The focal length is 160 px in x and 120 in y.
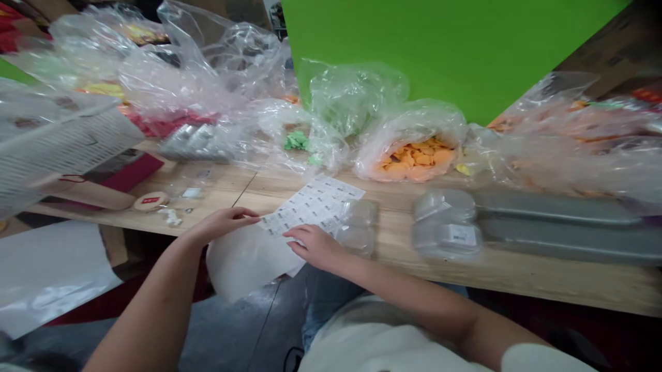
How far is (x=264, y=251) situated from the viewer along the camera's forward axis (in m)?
0.343

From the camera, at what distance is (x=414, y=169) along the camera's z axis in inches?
19.39

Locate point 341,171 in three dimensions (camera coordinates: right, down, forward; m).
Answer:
(0.022, -0.058, 0.517)

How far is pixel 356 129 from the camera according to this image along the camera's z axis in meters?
0.487

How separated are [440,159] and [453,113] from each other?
0.181 meters

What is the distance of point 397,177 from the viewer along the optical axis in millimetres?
501

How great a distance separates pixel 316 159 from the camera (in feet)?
1.613

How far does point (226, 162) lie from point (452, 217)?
62.4 centimetres

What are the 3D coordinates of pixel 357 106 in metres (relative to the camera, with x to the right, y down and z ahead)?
(0.060, -0.271, 0.423)

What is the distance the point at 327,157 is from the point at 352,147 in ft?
0.439

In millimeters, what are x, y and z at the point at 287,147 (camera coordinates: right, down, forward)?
(-168, -177, 581)

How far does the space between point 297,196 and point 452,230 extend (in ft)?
1.204

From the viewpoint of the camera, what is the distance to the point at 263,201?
45.5cm

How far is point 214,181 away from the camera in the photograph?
0.490 metres

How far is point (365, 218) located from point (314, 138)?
0.342 metres

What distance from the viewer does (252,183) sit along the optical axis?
19.54 inches

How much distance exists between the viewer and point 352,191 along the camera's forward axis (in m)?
0.474

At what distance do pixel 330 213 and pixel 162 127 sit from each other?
0.782m
